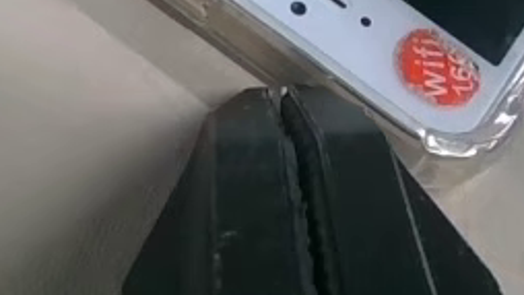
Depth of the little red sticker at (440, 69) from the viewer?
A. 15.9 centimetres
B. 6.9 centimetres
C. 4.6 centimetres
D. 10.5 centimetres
D
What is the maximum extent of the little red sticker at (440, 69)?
1.2 centimetres
